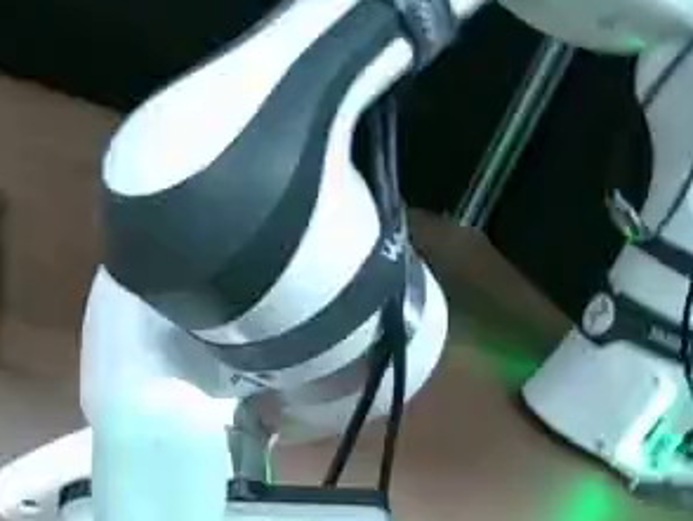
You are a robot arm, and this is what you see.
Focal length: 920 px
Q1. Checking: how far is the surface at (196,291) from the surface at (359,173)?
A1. ~8.4 centimeters

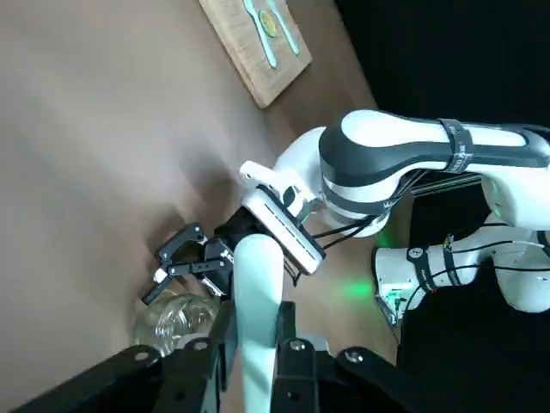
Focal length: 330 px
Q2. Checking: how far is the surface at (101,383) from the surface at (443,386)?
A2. ~94.4 centimeters

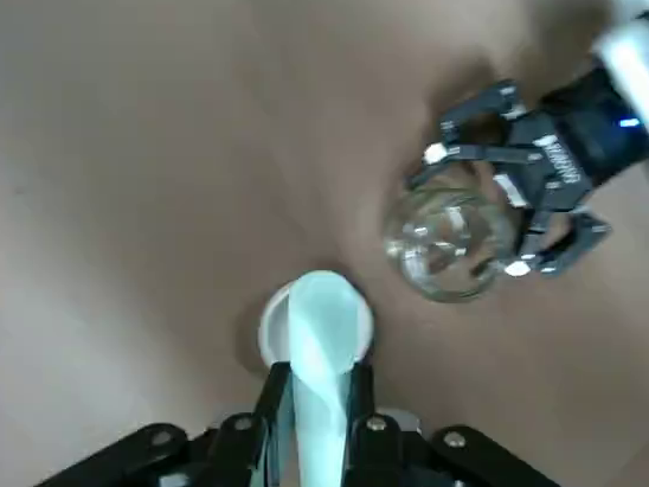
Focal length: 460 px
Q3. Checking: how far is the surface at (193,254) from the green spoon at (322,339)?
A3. ~21.7 centimeters

